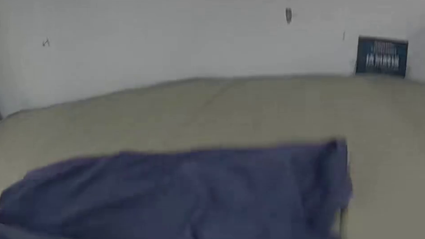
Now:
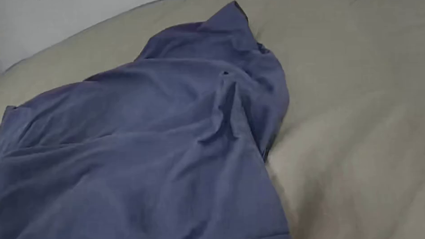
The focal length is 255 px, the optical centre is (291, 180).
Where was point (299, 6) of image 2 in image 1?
[374, 162]
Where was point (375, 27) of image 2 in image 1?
out of view
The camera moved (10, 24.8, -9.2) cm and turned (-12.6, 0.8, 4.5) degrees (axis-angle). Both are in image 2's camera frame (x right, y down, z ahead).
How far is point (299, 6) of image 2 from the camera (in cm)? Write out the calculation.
Same point in image 1: (374, 162)
Lens distortion: too large to triangulate
Depth by eye ~ 46.0 cm
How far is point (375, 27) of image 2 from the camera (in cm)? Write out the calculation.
Same point in image 1: out of view, so can't triangulate
Depth by eye ~ 37.3 cm
